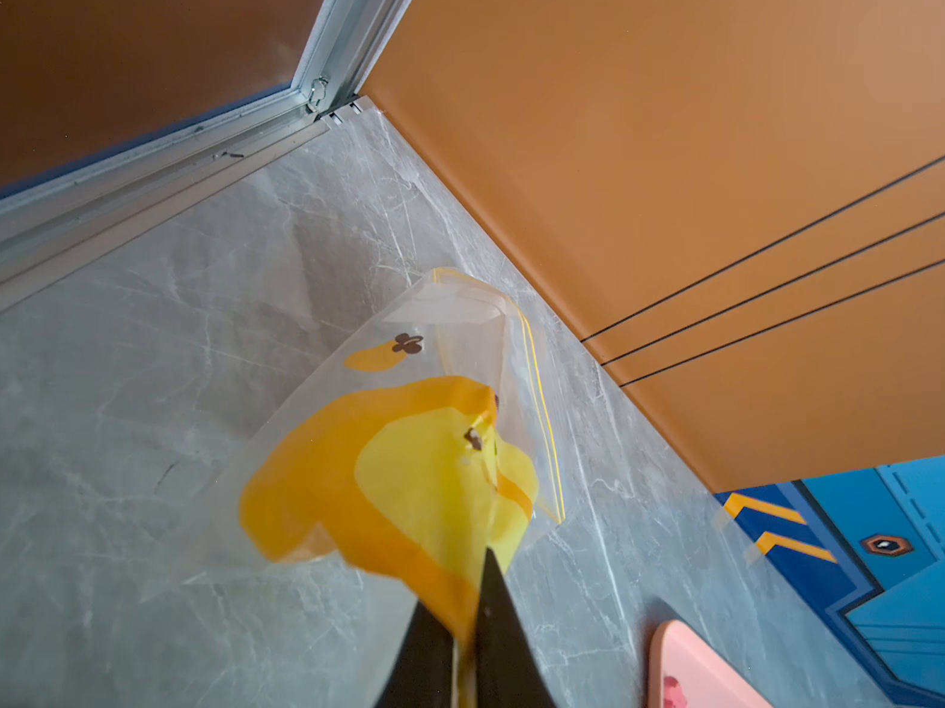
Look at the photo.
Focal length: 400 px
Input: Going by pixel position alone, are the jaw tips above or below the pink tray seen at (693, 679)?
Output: above
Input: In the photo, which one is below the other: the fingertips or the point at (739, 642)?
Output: the point at (739, 642)
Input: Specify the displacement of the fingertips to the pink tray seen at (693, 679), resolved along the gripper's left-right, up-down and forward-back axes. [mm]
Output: 176 mm to the right, 273 mm down and 106 mm forward
